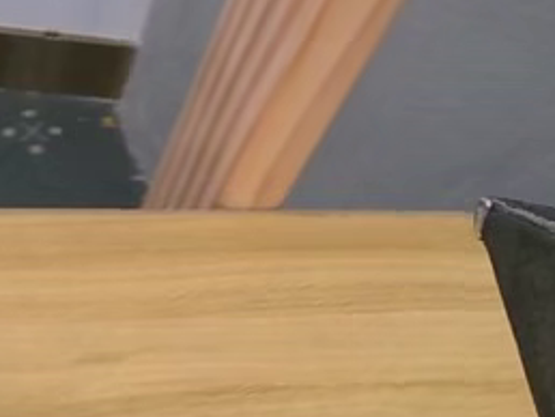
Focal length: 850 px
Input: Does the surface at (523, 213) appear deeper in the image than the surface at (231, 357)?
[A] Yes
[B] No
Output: B
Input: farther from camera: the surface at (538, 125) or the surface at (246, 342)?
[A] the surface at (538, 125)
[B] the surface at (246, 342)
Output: A
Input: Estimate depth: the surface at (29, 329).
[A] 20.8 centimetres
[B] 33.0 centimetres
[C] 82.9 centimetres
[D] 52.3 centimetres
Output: A
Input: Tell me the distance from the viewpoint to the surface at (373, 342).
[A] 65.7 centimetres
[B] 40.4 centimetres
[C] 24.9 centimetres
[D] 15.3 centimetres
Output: C
